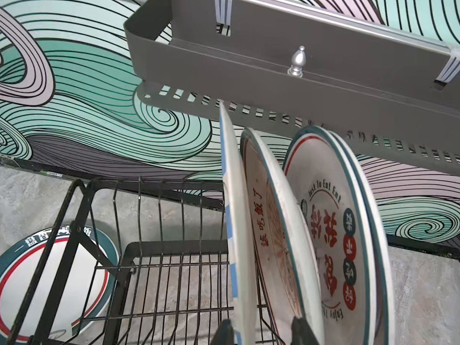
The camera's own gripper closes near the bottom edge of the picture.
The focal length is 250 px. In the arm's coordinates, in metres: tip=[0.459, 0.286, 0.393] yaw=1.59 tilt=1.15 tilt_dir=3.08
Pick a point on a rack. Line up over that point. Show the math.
Rack: pixel (162, 339)
Spot straight below the gripper: (252, 342)
Error right in the image ≈ -0.096 m
Error up in the image ≈ 0.057 m
Image right, in the arm's axes = (cos(yaw), sin(yaw)) = (cos(1.59), sin(1.59)) = (-0.019, 1.000)
Image up, in the arm's axes = (-sin(yaw), cos(yaw)) = (-1.000, -0.019)
Move = error right × image right + error up × image up = -0.096 × (-0.019, 1.000) + 0.057 × (-1.000, -0.019) = (-0.055, -0.097) m
Goal = tip + move = (0.459, 0.286) + (-0.055, -0.097) = (0.404, 0.189) m
Distance to move = √((-0.055)² + (-0.097)²) = 0.112 m
Lined up to begin with (within 0.02 m)? 0.112 ≥ 0.02, so no
